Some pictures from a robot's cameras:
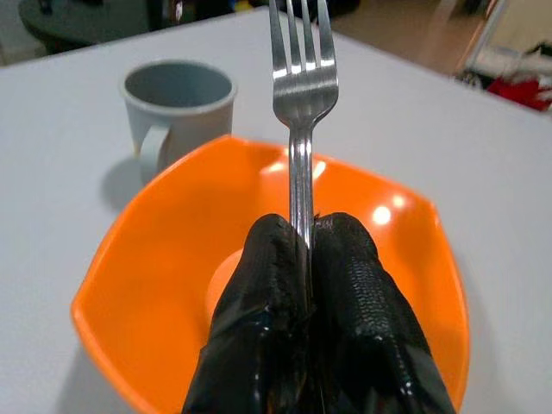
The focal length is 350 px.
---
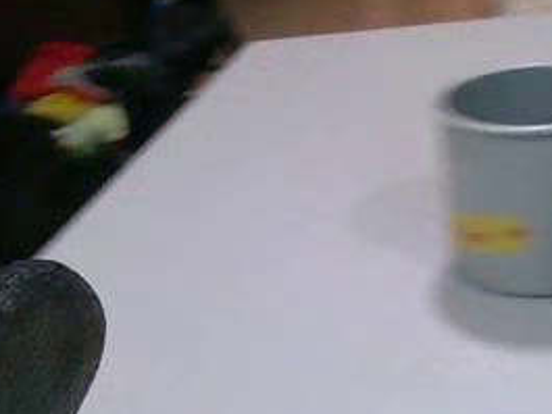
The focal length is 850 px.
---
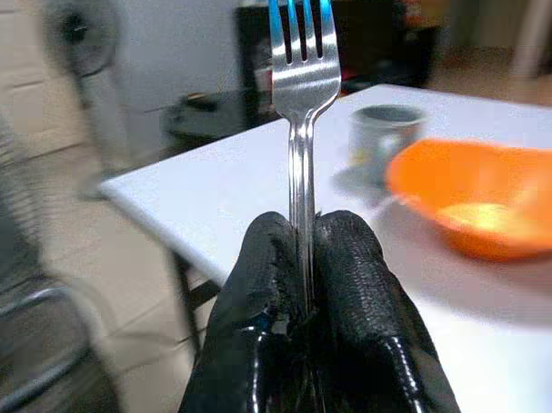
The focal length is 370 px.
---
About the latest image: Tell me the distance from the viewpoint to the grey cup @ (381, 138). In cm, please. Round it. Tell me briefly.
38 cm from the camera.
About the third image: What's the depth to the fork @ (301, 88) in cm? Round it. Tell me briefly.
Roughly 12 cm.
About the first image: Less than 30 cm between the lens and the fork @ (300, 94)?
yes
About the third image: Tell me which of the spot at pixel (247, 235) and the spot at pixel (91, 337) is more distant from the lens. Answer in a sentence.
The spot at pixel (91, 337) sits farther back.
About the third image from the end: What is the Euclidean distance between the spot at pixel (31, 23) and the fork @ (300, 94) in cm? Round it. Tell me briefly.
120 cm
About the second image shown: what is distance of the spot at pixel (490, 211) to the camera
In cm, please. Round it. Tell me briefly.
About 34 cm from the camera.
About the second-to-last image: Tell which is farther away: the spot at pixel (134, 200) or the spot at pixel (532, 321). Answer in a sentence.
The spot at pixel (134, 200) is more distant.
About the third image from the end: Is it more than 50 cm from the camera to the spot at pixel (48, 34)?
yes
